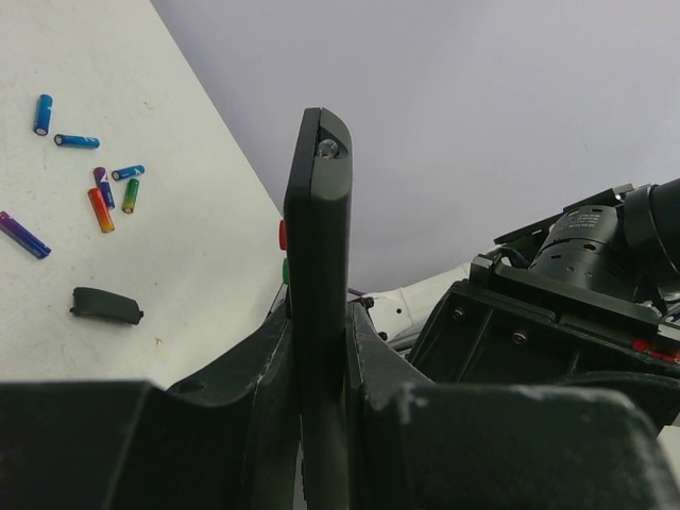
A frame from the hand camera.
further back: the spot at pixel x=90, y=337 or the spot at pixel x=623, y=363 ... the spot at pixel x=90, y=337
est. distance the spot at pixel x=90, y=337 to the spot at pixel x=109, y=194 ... 0.143 m
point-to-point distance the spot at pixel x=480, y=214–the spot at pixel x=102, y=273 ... 0.634 m
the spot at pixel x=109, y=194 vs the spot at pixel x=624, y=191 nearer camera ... the spot at pixel x=624, y=191
